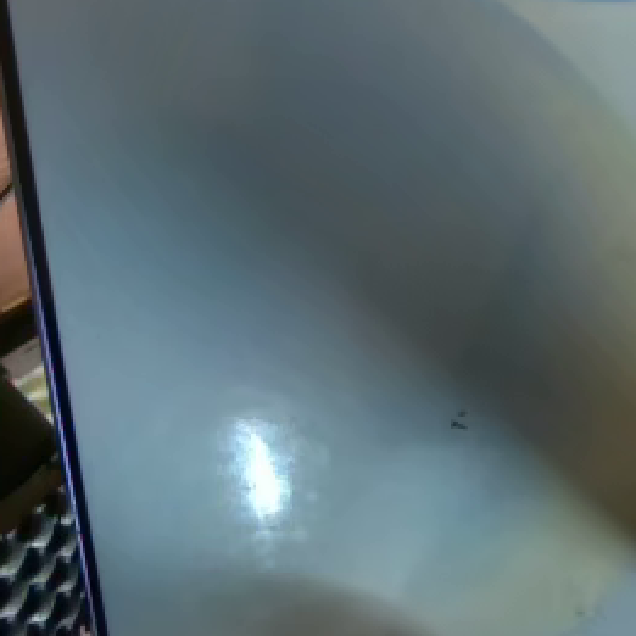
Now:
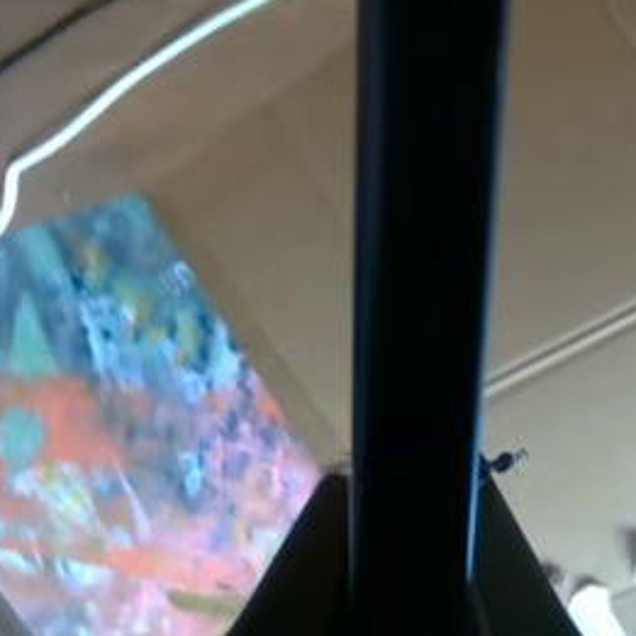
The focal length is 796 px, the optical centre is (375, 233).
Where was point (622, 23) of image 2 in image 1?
out of view
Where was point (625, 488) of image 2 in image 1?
out of view
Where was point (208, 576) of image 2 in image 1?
hidden
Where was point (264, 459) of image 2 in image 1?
hidden
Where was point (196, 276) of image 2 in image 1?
hidden
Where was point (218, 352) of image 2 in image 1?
hidden
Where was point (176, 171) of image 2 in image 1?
hidden
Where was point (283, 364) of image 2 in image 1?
hidden
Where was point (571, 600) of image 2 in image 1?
out of view
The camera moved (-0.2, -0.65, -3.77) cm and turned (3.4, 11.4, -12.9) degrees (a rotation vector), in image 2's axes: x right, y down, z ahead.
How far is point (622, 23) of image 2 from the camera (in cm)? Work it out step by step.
Match in image 1: out of view, so can't triangulate
Depth ≈ 84.3 cm
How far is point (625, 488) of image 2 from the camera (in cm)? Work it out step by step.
Match in image 1: out of view, so can't triangulate
Depth ≈ 95.2 cm
